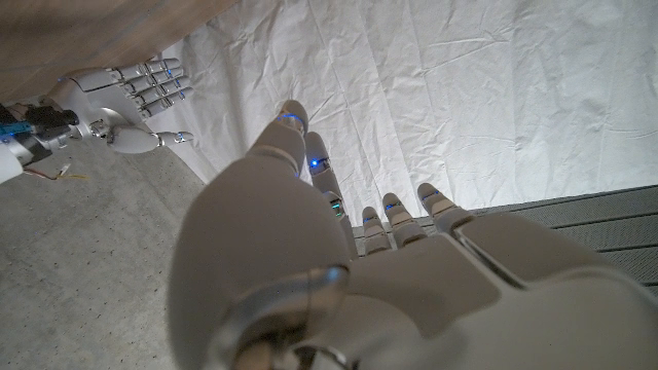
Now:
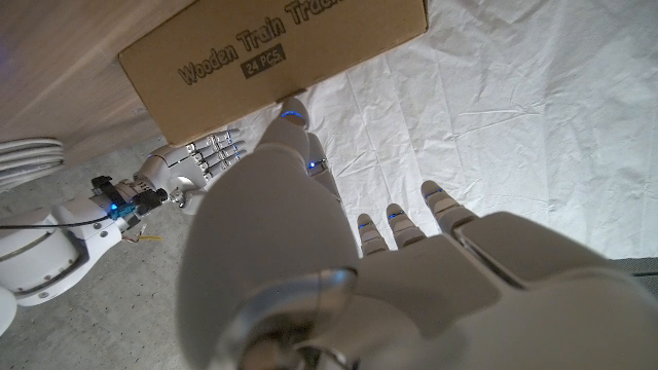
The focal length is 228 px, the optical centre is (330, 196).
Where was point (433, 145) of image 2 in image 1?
[402, 83]
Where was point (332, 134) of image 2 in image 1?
[297, 74]
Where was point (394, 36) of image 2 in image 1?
out of view
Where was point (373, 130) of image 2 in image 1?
[340, 68]
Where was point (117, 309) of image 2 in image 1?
[69, 265]
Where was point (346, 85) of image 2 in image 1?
[309, 15]
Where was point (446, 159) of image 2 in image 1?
[416, 99]
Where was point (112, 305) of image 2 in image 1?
[63, 261]
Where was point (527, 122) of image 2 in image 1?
[496, 52]
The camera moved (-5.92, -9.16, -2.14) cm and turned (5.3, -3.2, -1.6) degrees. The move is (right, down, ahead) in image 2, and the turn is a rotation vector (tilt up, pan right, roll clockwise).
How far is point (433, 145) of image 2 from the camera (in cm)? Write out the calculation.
In image 1: (402, 83)
Lens distortion: small, but non-square pixels can throw off triangulation
Depth ≈ 70.1 cm
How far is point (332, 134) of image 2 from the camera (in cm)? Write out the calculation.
In image 1: (297, 74)
Lens distortion: small, but non-square pixels can throw off triangulation
Depth ≈ 76.4 cm
